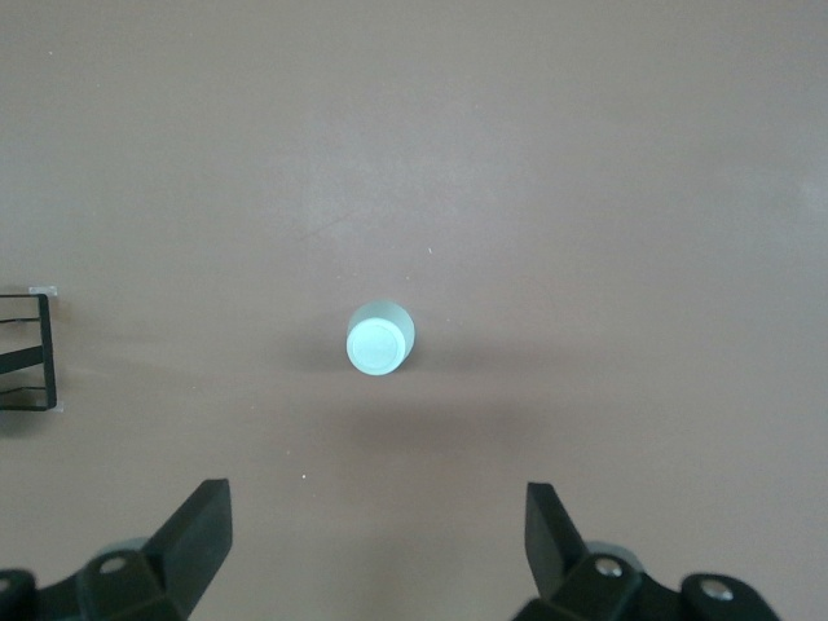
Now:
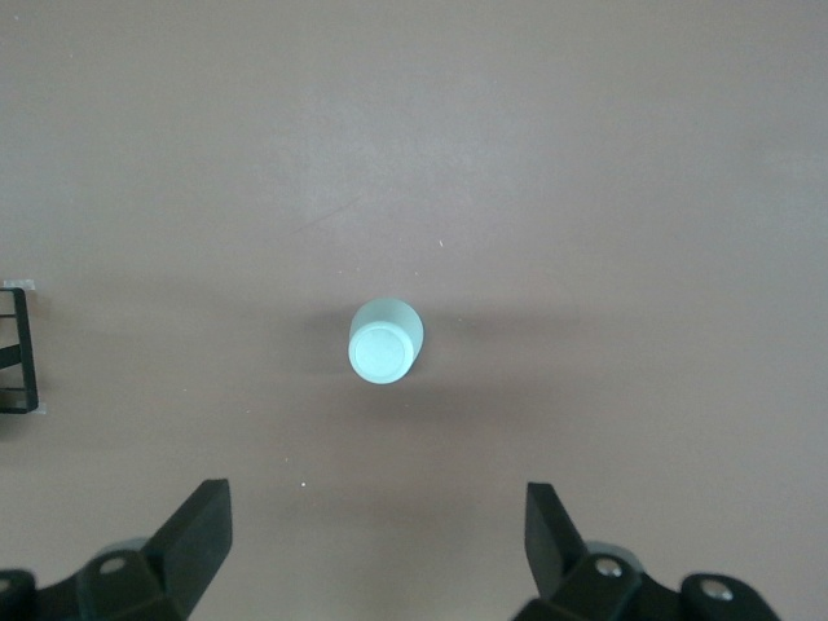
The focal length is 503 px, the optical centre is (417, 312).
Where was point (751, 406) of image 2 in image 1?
[718, 399]
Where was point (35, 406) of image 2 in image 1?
[54, 404]
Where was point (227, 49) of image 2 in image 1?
[237, 79]
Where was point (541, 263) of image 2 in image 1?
[521, 267]
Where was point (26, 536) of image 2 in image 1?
[40, 530]
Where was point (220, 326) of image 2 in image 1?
[228, 328]
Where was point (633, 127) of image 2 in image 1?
[600, 145]
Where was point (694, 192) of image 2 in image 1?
[657, 202]
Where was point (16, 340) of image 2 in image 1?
[38, 342]
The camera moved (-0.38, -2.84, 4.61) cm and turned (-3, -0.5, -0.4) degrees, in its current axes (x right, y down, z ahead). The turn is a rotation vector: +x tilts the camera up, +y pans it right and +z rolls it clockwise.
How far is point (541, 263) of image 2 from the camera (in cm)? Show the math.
Same point in image 1: (521, 267)
Lens distortion: small
Without the rotation = (521, 267) rotated by (3, 0.5, 0.4) degrees = (527, 241)
Shift in y = 241 - 263 = -22 px
Pixels from centre = 241 - 312 = -71 px
Depth = (focal length × move down - pixels from centre × move ahead) / shift = (503 × (-2.84) - (-71) × 4.61) / (-22) = (-1428.52 - (-327.31)) / (-22) = -1101.21 / (-22) = 50.1 cm
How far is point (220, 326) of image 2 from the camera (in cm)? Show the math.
Same point in image 1: (228, 328)
Lens distortion: small
Without the rotation = (228, 328) rotated by (3, 0.5, 0.4) degrees = (233, 300)
Shift in y = 300 - 326 = -26 px
Pixels from centre = 300 - 312 = -12 px
Depth = (focal length × move down - pixels from centre × move ahead) / shift = (503 × (-2.84) - (-12) × 4.61) / (-26) = (-1428.52 - (-55.32)) / (-26) = -1373.2 / (-26) = 52.8 cm
